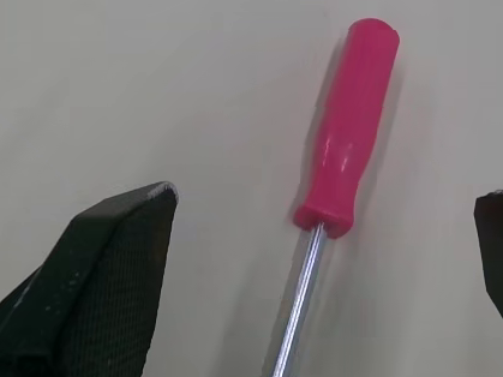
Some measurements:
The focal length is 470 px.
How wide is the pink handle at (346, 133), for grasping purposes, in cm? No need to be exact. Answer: 2 cm.
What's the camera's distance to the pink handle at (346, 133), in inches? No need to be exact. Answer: 6 in.
